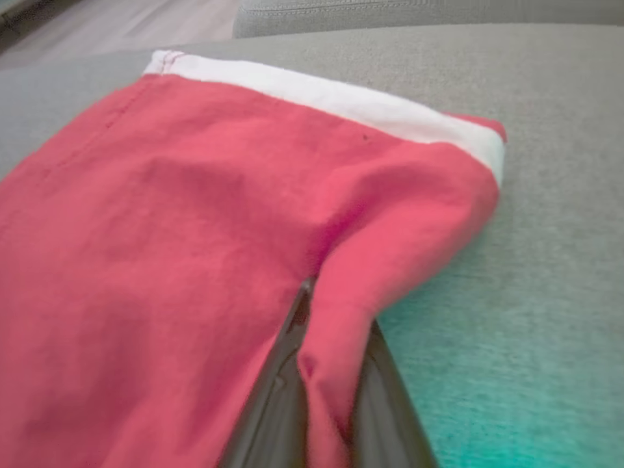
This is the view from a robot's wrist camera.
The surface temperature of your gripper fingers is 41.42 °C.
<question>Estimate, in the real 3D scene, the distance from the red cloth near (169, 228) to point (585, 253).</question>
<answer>5.3 inches</answer>
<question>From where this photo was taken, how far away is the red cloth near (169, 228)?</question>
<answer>4.1 inches</answer>
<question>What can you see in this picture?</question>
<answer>A red cloth with a white border is pinched between two dark gripper fingers over a grey fabric-covered surface, with a teal tint at the lower right.</answer>
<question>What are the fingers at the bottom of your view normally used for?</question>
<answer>They are normally used for grasping and holding objects.</answer>
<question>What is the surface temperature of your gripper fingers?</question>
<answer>It is 41.42 °C.</answer>
